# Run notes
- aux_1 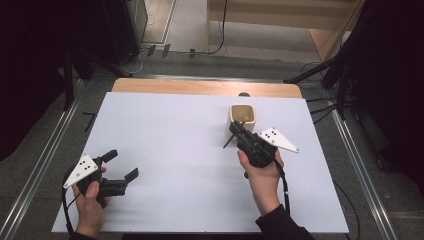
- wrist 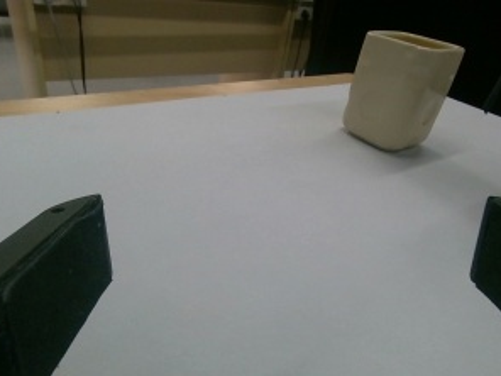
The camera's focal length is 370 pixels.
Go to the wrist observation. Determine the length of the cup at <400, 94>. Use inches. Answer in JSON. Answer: {"result_in": 5.2}
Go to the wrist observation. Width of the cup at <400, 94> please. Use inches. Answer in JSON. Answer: {"result_in": 3.7}
